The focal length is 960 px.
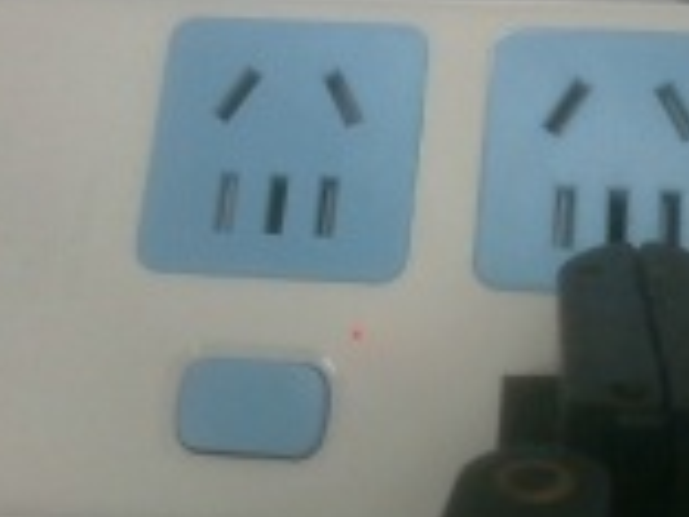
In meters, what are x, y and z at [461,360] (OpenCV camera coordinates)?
(0.014, 0.012, 0.114)

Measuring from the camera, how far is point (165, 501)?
0.119 meters

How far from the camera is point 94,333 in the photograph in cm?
12.6

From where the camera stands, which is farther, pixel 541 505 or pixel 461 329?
pixel 461 329

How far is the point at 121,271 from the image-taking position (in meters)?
0.127

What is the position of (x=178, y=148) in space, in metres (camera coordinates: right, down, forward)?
(-0.020, -0.014, 0.129)

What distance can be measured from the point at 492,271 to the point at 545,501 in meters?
0.050

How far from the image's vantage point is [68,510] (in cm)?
12.2

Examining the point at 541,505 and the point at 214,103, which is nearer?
the point at 541,505

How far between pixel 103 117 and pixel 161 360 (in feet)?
0.109

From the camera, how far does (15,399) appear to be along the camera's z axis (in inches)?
4.98

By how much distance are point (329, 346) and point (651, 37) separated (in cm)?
5.6

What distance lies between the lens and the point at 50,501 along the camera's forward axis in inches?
4.82

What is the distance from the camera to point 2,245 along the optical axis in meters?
0.132

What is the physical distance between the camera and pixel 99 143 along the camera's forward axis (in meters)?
0.132

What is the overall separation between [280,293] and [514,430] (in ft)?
0.137

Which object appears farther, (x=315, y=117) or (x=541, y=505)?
(x=315, y=117)

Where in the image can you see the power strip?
(33,329)
